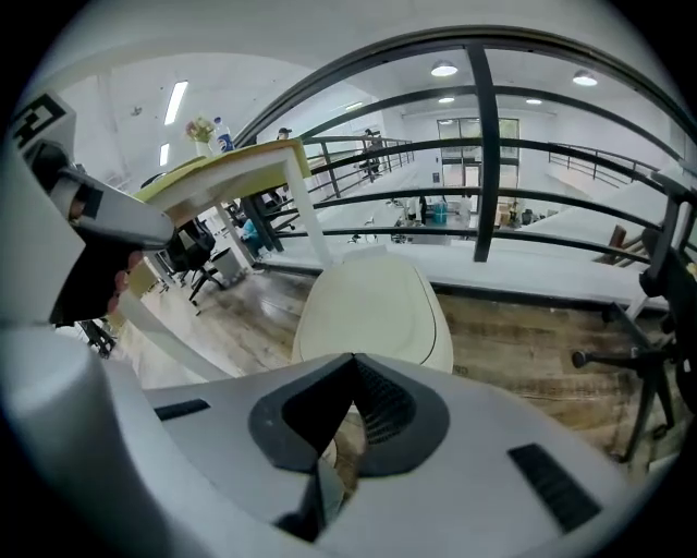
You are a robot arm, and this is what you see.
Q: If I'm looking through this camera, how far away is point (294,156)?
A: 566 millimetres.
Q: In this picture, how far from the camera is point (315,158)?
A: Depth: 1807 millimetres.
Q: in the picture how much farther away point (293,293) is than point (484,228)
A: Just about 469 millimetres.
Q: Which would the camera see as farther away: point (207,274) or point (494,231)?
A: Probably point (207,274).
